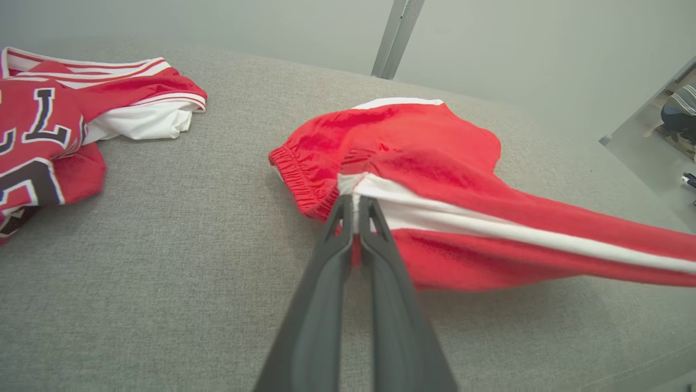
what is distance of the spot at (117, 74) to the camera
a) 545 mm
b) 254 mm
b
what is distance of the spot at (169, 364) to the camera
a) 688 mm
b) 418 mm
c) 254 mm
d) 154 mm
d
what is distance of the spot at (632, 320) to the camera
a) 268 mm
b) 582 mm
a
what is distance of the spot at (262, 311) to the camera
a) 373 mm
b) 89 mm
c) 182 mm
c
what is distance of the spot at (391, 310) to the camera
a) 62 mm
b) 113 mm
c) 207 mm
a
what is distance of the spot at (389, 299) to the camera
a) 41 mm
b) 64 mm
b
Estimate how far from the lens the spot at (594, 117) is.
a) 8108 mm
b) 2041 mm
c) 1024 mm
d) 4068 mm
c
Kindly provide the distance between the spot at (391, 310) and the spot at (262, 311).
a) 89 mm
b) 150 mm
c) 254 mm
b
